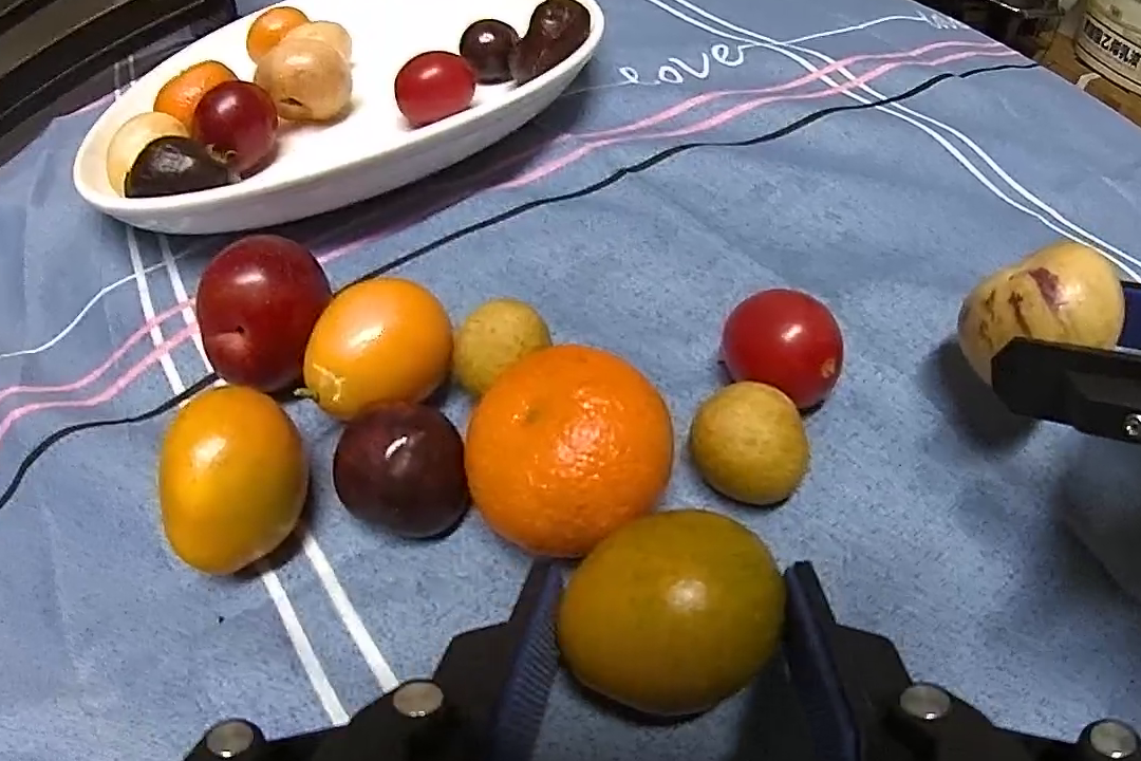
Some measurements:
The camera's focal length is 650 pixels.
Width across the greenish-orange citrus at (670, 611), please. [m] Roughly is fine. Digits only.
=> 0.04
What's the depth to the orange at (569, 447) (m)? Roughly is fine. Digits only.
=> 0.12
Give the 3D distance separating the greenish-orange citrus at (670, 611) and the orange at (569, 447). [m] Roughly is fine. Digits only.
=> 0.04
